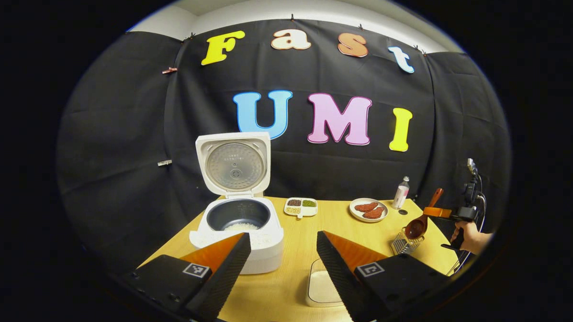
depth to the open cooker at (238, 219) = 51 cm
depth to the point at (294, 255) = 40 cm
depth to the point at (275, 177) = 86 cm
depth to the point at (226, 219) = 48 cm
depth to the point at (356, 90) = 69 cm
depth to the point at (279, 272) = 32 cm
